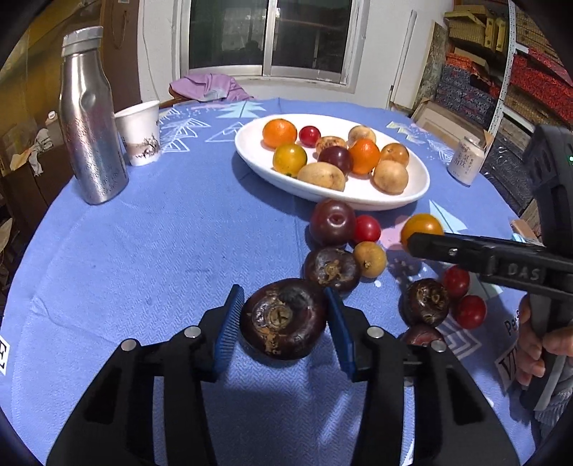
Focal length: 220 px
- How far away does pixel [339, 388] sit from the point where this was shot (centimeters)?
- around 10.5 cm
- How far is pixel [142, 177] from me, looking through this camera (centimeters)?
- around 23.7 cm
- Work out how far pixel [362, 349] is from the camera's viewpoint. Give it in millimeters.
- around 70 mm
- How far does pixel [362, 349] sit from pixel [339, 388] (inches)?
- around 2.4 in
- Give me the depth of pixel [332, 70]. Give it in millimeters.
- around 1172 mm
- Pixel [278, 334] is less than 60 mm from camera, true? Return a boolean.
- false
